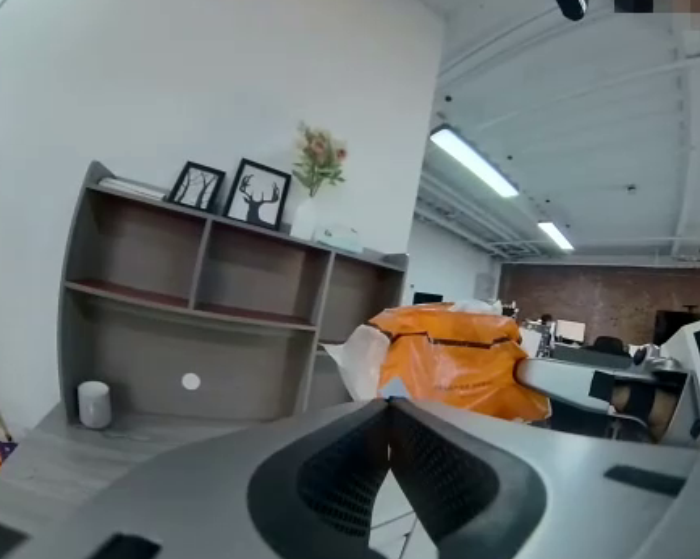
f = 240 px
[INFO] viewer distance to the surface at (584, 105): 44.6 inches
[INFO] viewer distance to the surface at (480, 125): 73.2 inches
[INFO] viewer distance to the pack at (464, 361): 6.2 inches
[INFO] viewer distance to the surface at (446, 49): 48.8 inches
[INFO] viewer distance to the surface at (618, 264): 110.2 inches
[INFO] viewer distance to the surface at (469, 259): 169.3 inches
